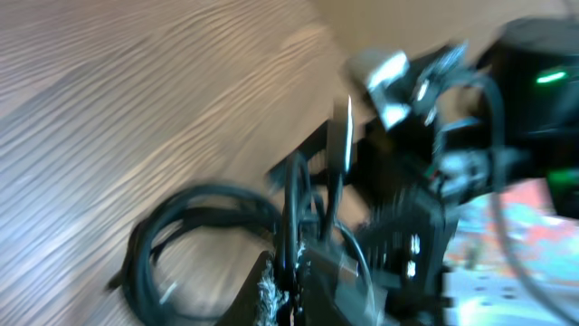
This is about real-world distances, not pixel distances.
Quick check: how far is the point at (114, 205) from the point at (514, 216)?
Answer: 107.8 cm
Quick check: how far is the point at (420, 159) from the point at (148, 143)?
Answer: 30.2 cm
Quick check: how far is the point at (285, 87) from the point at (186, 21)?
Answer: 20.6 cm
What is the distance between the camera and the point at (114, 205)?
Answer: 30.6 cm
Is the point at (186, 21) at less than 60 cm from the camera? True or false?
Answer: True
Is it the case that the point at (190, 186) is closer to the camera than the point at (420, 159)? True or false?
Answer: False
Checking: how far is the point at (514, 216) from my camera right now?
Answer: 91.0 cm
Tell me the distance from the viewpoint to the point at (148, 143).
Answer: 35.2 cm
